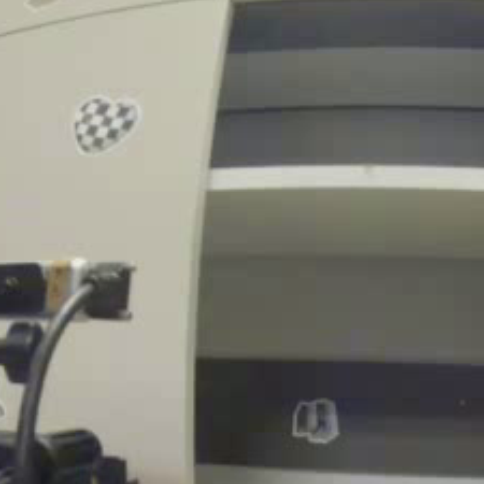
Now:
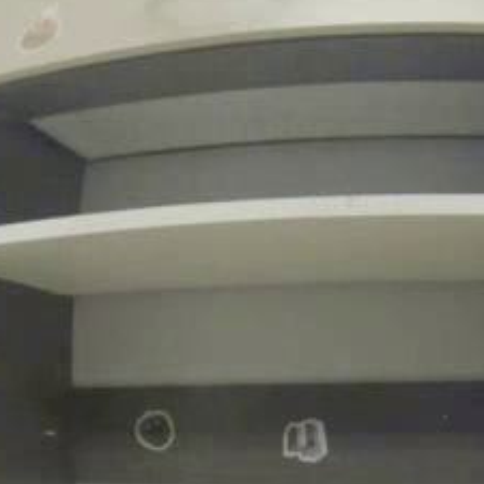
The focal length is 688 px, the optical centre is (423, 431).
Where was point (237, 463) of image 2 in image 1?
[244, 441]
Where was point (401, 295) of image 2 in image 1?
[423, 274]
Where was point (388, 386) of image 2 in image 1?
[405, 368]
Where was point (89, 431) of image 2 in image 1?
hidden
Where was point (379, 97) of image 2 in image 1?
[409, 65]
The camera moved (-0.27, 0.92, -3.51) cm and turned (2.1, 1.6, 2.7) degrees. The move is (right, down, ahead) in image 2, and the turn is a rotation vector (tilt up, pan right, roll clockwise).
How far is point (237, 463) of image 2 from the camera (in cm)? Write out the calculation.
In image 1: (244, 441)
Lens distortion: too large to triangulate
Estimated depth ≈ 75.7 cm
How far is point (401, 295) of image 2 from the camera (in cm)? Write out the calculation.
In image 1: (423, 274)
Lens distortion: too large to triangulate
Estimated depth ≈ 73.0 cm
